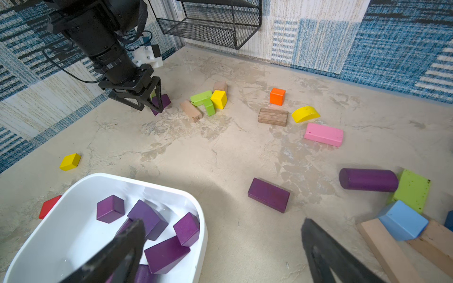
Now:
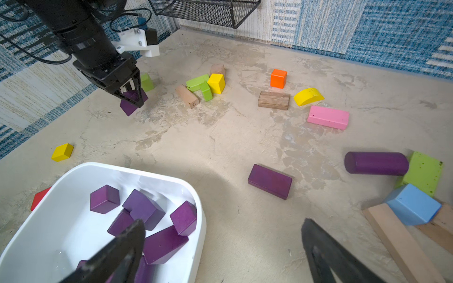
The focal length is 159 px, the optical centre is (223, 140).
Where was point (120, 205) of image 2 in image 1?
[125, 215]
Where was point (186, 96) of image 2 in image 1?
[190, 110]
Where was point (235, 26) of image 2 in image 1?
[237, 47]
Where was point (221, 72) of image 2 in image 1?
[224, 88]
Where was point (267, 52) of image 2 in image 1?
[267, 70]
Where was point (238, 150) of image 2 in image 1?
[239, 163]
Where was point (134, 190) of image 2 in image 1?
[139, 201]
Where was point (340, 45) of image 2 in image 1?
[335, 66]
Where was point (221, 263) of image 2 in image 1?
[221, 274]
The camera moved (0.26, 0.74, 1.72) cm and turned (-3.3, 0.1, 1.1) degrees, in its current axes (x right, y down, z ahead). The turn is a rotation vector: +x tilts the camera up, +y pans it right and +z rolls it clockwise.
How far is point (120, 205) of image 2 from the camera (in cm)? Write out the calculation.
In image 1: (125, 215)
Lens distortion: small, but non-square pixels can throw off triangulation
Depth ≈ 27.3 cm
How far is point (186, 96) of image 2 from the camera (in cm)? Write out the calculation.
In image 1: (190, 110)
Lens distortion: small
Without the rotation = (190, 110) rotated by (3.3, -0.1, -1.1) degrees = (189, 101)
Shift in y = 101 - 96 = 5 px, too small to triangulate
Depth ≈ 37.7 cm
